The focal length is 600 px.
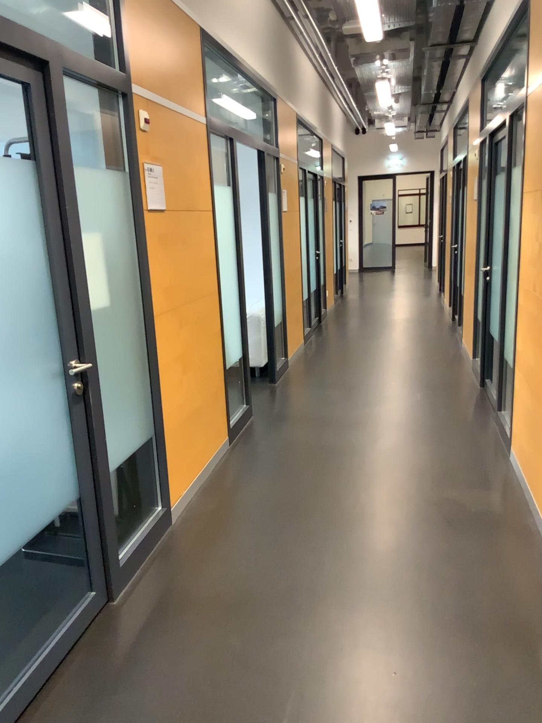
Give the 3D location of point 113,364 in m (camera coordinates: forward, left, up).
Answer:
(2.54, 0.67, -0.05)

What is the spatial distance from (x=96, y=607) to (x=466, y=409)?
122 inches

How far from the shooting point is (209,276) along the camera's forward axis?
374 centimetres

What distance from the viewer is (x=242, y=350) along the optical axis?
4.59 meters

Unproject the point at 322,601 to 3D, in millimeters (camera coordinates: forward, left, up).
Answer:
(2395, -208, -993)

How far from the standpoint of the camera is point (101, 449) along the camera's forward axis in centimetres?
235

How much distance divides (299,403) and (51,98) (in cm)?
324

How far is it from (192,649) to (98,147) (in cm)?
209

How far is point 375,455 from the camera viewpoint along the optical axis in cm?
381

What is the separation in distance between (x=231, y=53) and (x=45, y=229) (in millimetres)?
2780

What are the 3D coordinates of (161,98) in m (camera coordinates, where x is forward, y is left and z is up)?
(2.94, 0.54, 1.25)

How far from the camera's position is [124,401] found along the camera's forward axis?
8.72 feet

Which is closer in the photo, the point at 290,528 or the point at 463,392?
the point at 290,528

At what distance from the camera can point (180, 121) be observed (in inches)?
127

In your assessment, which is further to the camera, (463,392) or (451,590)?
(463,392)

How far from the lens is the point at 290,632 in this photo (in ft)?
7.29

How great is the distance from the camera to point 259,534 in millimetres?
2945

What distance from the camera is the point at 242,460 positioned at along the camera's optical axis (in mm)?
3852

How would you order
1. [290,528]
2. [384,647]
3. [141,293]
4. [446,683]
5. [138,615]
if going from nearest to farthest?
[446,683]
[384,647]
[138,615]
[141,293]
[290,528]

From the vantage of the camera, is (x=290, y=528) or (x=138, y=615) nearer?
(x=138, y=615)

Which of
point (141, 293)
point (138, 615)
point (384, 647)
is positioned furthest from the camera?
point (141, 293)

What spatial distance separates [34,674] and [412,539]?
1.68 meters

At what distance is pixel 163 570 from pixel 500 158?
3241 millimetres
